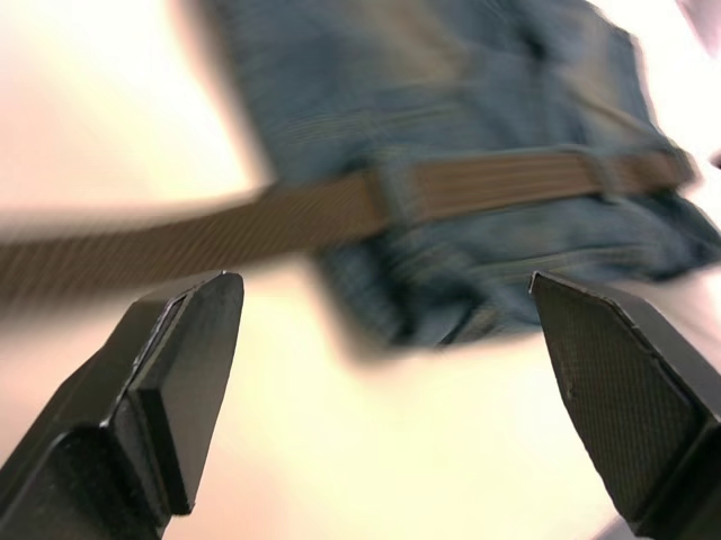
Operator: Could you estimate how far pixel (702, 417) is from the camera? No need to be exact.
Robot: 6cm
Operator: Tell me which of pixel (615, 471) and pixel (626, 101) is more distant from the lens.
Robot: pixel (626, 101)
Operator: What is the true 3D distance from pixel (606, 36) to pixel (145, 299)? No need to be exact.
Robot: 56cm
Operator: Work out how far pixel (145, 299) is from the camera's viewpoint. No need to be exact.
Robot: 7cm
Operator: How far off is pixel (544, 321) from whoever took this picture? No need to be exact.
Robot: 10cm
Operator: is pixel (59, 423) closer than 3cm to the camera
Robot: no
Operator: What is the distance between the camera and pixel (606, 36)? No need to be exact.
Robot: 47cm
